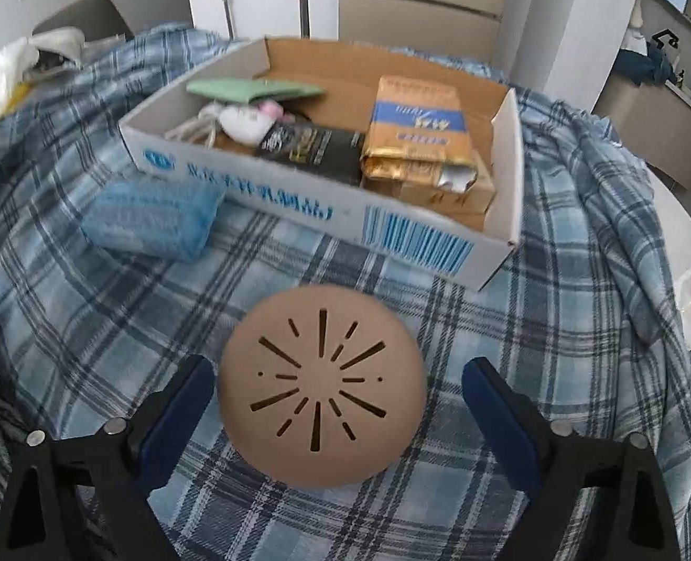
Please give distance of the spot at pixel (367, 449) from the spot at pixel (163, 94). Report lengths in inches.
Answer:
Roughly 9.9 inches in a straight line.
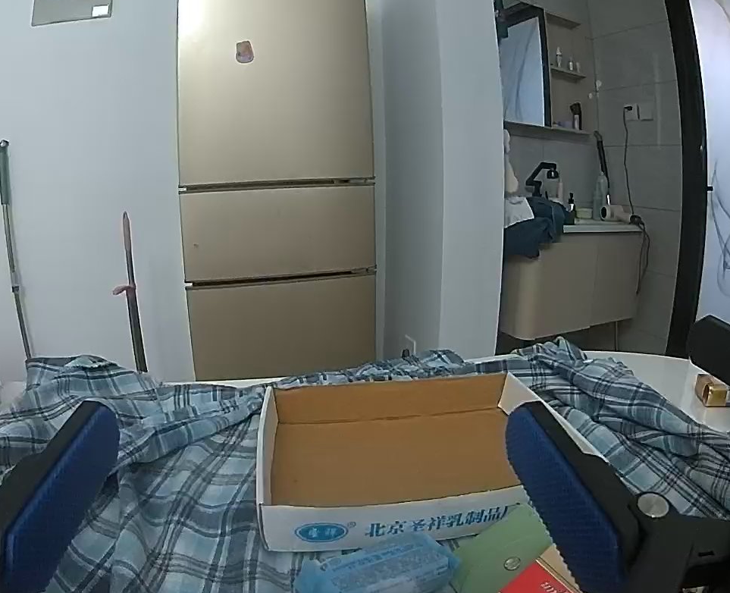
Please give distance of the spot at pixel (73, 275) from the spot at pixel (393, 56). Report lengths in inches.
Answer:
Roughly 57.5 inches in a straight line.
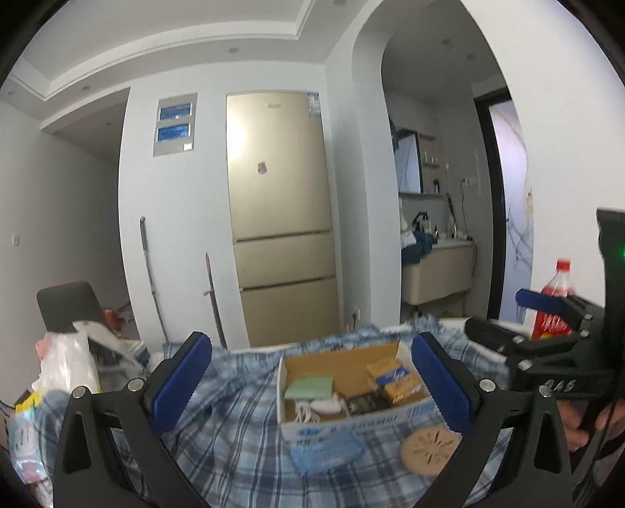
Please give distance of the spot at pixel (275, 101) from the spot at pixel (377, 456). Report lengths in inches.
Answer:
Roughly 56.8 inches in a straight line.
